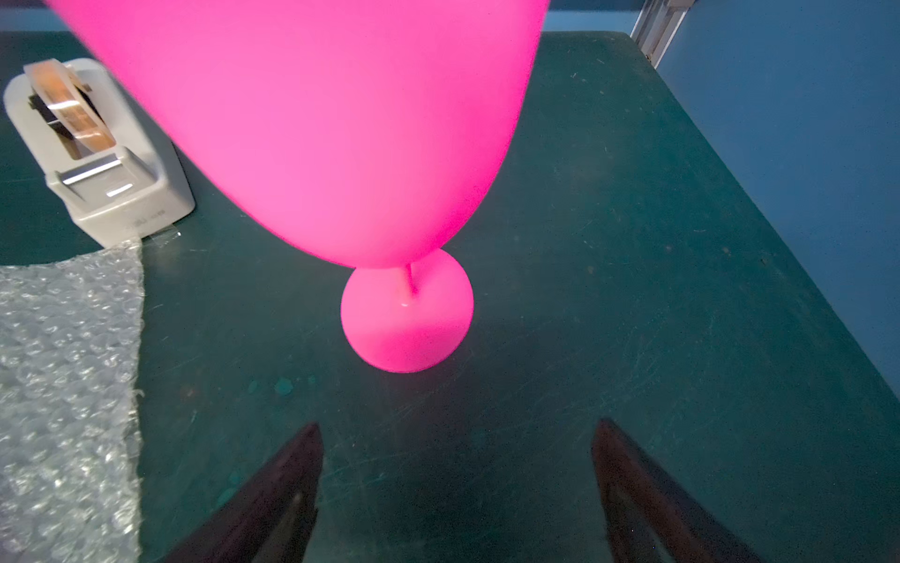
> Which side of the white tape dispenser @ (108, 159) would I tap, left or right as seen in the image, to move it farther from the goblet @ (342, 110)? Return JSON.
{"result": "right"}
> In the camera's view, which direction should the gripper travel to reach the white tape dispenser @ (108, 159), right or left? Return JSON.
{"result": "left"}
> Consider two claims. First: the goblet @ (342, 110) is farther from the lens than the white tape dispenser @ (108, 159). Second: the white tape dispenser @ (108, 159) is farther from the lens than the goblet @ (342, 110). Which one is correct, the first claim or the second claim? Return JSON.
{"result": "the second claim"}
